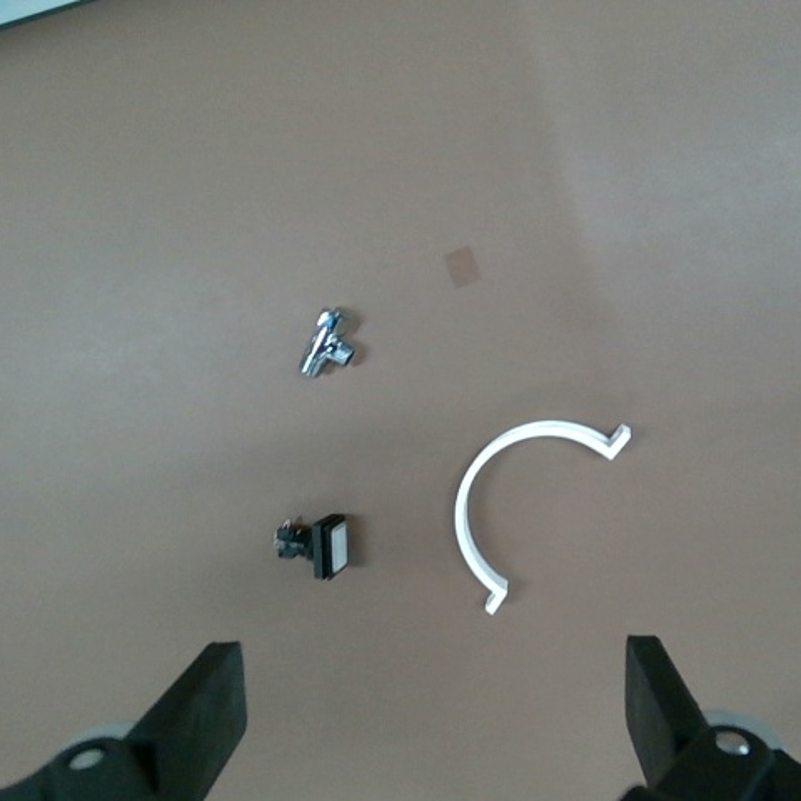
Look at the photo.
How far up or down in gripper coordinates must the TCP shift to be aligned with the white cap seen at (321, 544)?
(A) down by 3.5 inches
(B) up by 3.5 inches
(A)
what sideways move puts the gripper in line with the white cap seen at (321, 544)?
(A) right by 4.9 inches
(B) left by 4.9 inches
(B)
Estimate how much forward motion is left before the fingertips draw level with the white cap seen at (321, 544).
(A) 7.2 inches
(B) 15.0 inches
(B)
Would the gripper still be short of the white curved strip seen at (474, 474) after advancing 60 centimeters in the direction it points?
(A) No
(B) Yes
(A)
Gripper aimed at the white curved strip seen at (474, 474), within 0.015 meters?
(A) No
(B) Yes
(A)
